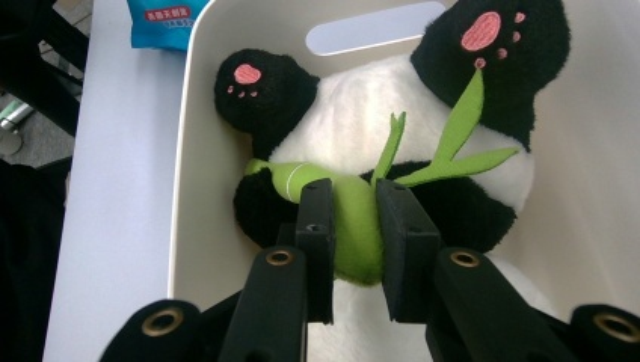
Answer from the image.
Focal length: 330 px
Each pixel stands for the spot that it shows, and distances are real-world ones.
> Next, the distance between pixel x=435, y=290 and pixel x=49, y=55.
Around 182.2 cm
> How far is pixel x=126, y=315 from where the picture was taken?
Around 26.8 cm
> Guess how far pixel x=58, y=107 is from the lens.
Around 50.3 cm
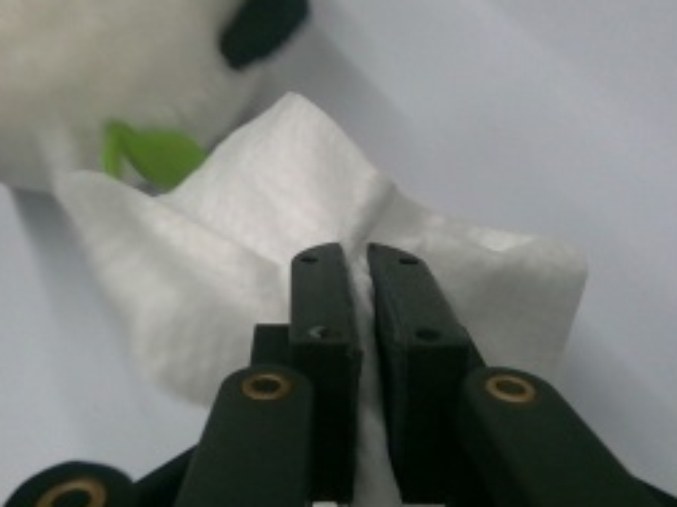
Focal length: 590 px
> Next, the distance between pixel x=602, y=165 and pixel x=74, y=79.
Around 15.9 cm
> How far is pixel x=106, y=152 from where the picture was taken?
Around 17.0 cm
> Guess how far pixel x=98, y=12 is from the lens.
Around 15.0 cm
